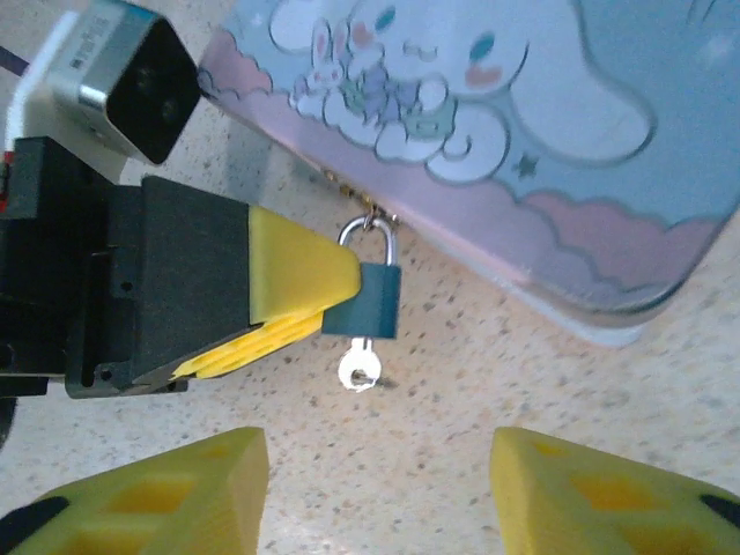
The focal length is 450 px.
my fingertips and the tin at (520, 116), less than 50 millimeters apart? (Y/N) N
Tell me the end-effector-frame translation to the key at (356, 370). 7 millimeters left; 21 millimeters down; 55 millimeters forward
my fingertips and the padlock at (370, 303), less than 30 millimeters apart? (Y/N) N
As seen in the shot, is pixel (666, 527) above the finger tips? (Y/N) N
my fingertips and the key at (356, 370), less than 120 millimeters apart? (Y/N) Y
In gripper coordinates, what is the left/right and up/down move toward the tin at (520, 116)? 33 millimeters right; 60 millimeters up
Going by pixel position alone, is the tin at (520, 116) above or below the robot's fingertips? above
